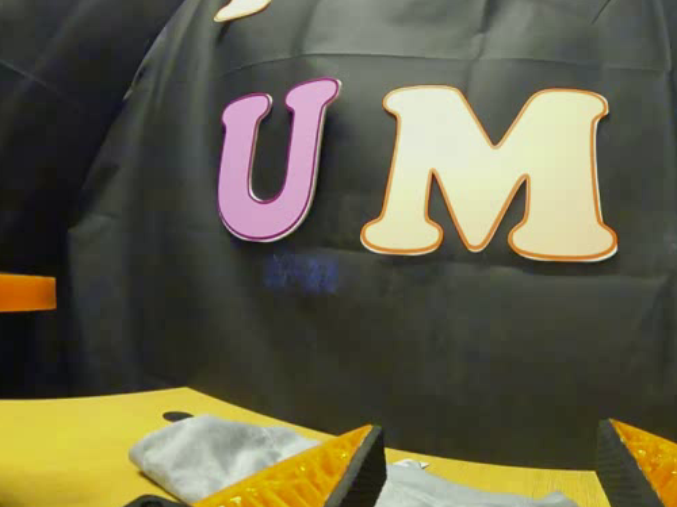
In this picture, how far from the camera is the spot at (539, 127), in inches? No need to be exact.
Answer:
22 in
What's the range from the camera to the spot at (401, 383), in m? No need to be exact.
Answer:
0.62 m
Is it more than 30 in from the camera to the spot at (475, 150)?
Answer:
no
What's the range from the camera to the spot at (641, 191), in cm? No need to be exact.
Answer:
47 cm
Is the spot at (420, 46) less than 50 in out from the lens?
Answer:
yes
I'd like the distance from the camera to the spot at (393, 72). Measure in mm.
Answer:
680 mm
